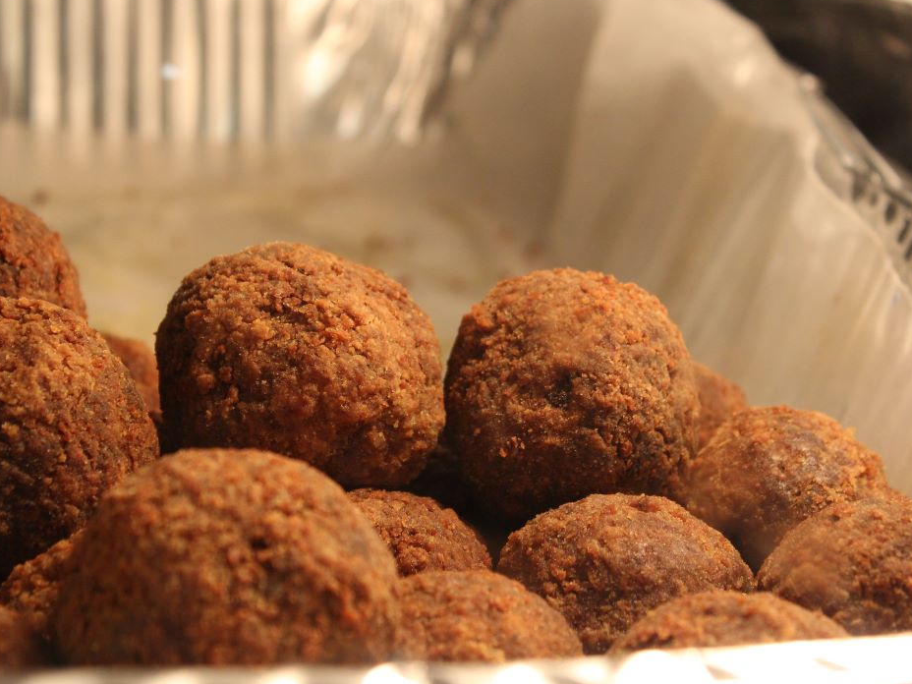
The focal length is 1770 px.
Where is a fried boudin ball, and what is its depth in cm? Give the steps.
Pixel: (227, 569)
Edge pixels: (67, 576), (394, 564)
Size in the image = √((394 − 67)² + (576 − 564)²) = 327 px
Real size ≈ 4.5 cm
Distance from the camera = focal length × real size ÷ size in the image = 1770 × 4.5 ÷ 327 = 24.4 cm
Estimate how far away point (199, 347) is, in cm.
30.0
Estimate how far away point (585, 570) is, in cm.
28.9
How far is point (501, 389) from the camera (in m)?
0.316
